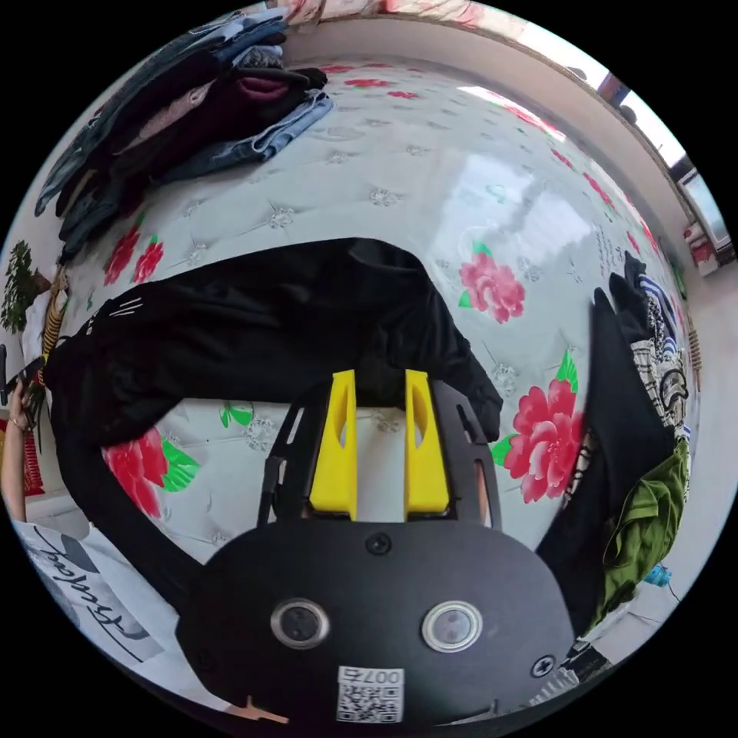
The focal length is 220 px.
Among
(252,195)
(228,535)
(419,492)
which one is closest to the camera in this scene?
(419,492)

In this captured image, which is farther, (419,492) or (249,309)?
(249,309)

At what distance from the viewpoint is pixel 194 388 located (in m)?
0.16

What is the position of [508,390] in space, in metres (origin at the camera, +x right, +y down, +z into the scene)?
(0.122, 0.013, 0.167)

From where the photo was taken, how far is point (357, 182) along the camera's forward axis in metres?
0.18

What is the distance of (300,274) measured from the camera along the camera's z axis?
0.16 m

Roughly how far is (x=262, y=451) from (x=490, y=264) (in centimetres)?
26.7

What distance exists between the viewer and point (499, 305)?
173mm

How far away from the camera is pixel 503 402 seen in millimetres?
162

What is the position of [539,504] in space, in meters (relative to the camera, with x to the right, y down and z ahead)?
(0.177, 0.134, 0.160)

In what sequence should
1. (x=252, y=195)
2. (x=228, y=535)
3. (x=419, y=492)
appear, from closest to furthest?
(x=419, y=492)
(x=228, y=535)
(x=252, y=195)

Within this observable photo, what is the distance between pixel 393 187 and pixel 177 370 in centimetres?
28.6

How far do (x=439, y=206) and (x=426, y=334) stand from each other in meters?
0.15

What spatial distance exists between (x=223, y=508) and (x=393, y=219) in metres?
0.32

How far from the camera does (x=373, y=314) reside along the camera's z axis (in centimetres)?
15.8

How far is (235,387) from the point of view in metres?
0.16

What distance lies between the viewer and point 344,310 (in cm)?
15.7

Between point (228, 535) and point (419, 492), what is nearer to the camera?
point (419, 492)

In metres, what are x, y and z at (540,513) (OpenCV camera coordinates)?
(0.182, 0.147, 0.159)

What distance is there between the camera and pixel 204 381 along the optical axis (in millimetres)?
156

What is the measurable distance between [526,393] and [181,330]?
1.088 ft

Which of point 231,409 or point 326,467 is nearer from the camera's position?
point 326,467

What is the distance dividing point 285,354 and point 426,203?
208 mm
